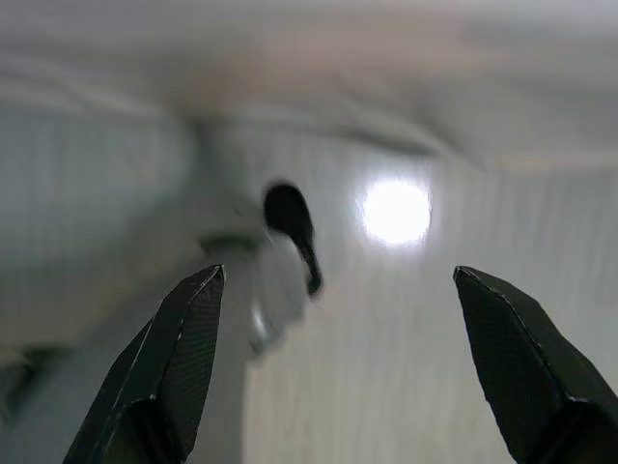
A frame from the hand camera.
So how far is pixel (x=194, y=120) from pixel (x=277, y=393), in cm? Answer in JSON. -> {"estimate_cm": 46.5}
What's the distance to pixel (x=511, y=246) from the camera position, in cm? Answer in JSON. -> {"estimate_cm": 62.4}
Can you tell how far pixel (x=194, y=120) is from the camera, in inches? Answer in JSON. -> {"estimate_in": 22.2}
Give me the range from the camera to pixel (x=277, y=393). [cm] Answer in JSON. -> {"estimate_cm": 66.7}
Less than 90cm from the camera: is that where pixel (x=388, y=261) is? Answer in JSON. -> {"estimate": true}
